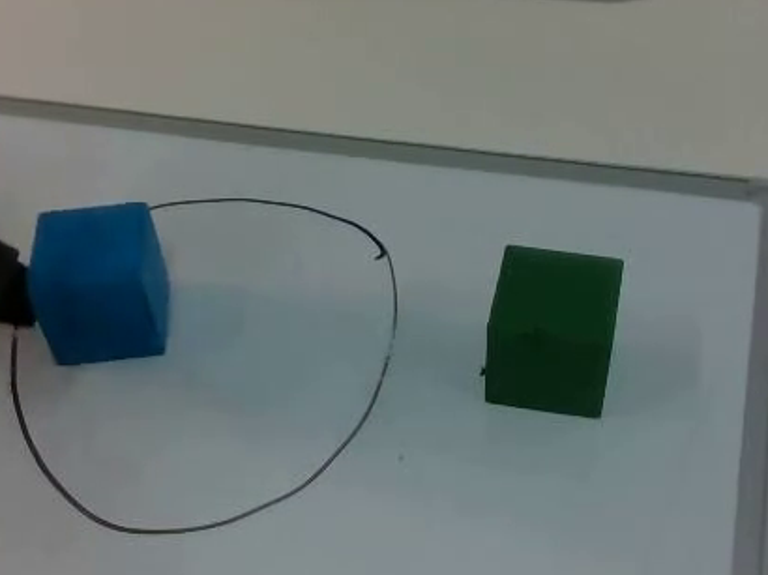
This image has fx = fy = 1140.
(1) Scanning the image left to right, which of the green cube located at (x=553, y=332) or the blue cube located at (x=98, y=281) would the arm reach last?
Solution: the green cube
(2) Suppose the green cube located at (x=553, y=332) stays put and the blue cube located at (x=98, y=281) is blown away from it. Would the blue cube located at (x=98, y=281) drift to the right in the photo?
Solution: no
